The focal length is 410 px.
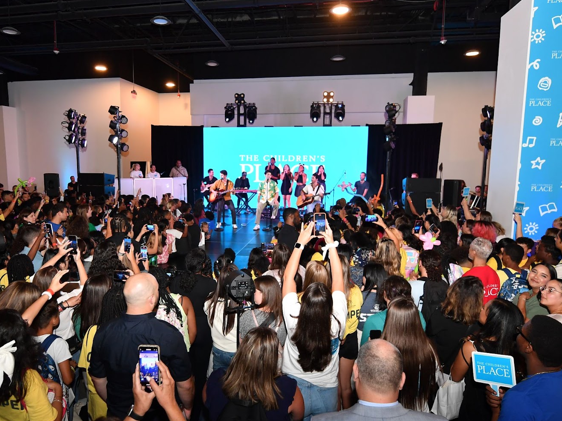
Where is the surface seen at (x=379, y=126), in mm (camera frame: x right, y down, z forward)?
(3232, -2765, 13494)

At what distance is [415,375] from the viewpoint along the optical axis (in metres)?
2.26

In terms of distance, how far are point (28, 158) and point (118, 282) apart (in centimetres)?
1515

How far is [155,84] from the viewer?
16929 mm

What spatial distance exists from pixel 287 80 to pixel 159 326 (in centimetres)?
1367

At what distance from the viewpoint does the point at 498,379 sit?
5.58 feet

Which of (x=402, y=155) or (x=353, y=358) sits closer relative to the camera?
(x=353, y=358)

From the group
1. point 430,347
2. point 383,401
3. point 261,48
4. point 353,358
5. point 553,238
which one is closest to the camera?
point 383,401

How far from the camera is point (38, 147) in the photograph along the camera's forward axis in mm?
14784

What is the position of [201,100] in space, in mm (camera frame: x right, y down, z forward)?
(-2993, -4106, 15103)

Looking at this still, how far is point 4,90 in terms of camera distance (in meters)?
14.4

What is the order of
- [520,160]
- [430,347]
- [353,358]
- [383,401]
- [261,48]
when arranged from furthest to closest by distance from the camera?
[261,48]
[520,160]
[353,358]
[430,347]
[383,401]

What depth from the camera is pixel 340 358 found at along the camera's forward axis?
2.92 m

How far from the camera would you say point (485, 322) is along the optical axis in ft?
7.99

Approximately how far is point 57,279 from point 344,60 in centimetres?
1344

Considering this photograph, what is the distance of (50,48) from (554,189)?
1352 centimetres

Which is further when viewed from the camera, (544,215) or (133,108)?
(133,108)

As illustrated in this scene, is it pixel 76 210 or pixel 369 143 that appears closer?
pixel 76 210

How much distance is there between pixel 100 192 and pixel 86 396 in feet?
28.2

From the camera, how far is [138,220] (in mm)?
5728

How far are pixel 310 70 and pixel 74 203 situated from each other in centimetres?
961

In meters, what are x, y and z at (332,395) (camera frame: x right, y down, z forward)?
(0.30, 1.10, 2.42)

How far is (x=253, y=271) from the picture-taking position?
370 cm
